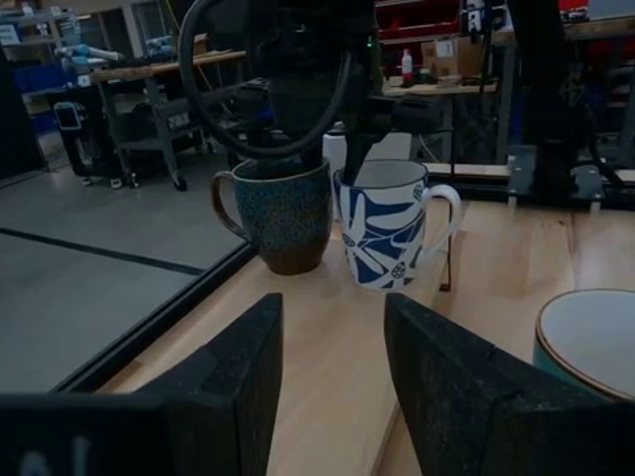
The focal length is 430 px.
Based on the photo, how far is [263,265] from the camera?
1.627 feet

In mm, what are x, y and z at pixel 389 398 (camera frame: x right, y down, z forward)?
(50, 113, 300)

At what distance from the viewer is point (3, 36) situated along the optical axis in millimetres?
4120

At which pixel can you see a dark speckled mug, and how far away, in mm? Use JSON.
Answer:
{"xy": [277, 216], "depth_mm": 409}

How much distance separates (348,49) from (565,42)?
37.9 cm

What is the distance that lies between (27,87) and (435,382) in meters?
5.29

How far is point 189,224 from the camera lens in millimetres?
2872

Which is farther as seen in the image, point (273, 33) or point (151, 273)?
point (151, 273)

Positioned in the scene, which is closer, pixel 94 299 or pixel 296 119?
pixel 296 119

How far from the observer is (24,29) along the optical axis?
4.33 m

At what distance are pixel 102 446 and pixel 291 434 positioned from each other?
0.883 feet

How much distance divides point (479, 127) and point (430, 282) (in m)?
2.76

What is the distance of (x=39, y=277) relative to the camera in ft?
7.95

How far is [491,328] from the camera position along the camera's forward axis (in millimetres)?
424

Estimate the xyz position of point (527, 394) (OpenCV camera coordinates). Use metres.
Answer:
(0.029, 0.022, 0.060)

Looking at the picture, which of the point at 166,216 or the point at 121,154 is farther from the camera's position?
the point at 121,154

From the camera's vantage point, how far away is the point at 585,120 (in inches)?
23.97

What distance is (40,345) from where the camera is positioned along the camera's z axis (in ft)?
6.00
